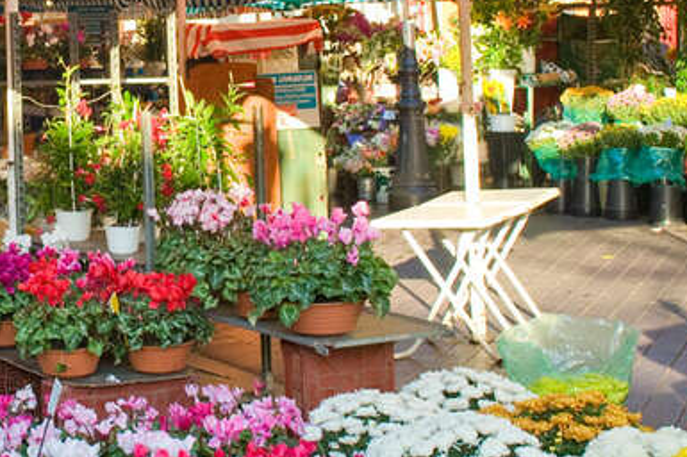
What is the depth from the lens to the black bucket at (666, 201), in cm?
1139.8
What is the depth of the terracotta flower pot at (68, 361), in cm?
512.9
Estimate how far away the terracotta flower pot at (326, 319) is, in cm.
524.6
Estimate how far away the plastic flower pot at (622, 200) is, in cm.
1197.7
